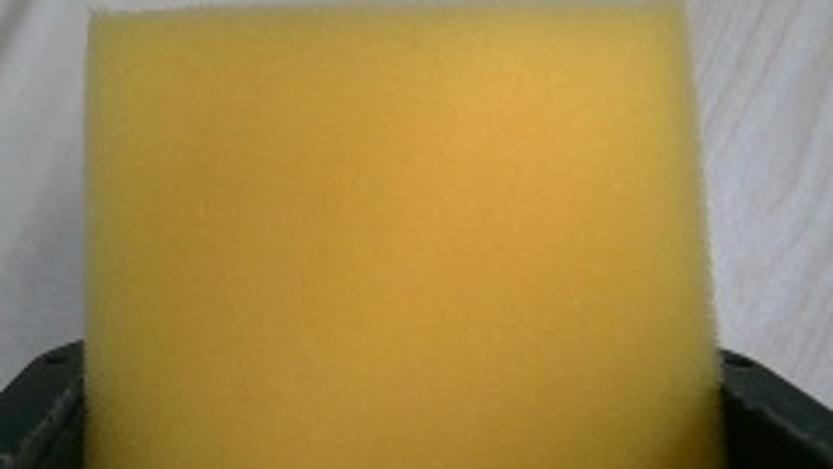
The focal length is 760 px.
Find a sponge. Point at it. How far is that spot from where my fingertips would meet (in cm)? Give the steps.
Where the fingertips would meet: pixel (383, 383), depth: about 11.4 cm
Sponge: pixel (400, 386), depth: about 7.7 cm
Forward = object depth - fingertip depth = 7.7 - 11.4 = -3.7 cm
Right of the fingertips: about -0.1 cm
Down from the fingertips: about -0.2 cm
Straight-line distance = sqrt(forward^2 + right^2 + down^2) = sqrt((-3.7)^2 + (-0.1)^2 + (-0.2)^2) = 3.7 cm
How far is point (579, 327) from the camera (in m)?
0.08
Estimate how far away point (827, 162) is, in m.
0.15
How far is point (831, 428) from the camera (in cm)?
7.3
